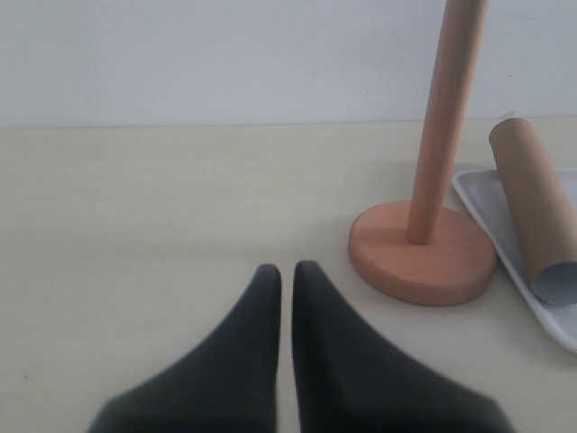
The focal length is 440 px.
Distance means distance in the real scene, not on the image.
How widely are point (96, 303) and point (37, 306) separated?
4.7 cm

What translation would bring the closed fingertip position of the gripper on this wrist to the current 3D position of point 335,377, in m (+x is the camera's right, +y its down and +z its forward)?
(0.005, -0.006, -0.055)

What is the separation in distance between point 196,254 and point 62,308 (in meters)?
0.117

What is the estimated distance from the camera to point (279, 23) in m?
0.592

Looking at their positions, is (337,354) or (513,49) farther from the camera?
(513,49)

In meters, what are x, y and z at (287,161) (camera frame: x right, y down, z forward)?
(0.000, -0.046, 0.577)

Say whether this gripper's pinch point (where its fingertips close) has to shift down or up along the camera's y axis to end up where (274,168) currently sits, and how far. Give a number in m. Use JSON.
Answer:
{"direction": "up", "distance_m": 0.068}

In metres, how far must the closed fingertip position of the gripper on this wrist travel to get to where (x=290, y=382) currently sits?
0.210

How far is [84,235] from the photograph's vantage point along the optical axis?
0.445 meters

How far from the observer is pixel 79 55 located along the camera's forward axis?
60.4cm

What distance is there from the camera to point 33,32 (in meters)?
0.584

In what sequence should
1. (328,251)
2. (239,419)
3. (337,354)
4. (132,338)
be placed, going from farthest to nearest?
1. (328,251)
2. (132,338)
3. (337,354)
4. (239,419)

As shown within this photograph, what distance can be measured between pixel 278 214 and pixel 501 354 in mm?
242

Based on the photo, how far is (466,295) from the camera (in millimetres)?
360

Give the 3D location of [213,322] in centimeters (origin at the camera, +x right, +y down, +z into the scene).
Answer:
(-5.8, 9.9, 34.9)

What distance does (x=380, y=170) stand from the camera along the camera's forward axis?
55.1cm

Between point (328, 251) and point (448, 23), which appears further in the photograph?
point (328, 251)

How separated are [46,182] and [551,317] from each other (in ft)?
1.767

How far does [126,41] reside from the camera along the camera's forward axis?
1.957 ft

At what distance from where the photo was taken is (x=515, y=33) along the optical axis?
24.21 inches

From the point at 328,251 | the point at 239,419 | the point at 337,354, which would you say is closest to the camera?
the point at 239,419

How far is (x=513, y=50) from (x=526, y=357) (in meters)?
0.468

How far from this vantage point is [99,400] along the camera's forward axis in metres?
0.295

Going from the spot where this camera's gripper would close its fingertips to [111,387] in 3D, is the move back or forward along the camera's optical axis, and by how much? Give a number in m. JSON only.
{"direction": "forward", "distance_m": 0.183}

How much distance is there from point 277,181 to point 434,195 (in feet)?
0.711

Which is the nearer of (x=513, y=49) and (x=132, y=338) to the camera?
(x=132, y=338)

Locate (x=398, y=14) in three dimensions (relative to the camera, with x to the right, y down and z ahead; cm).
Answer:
(14.8, -24.1, 59.5)
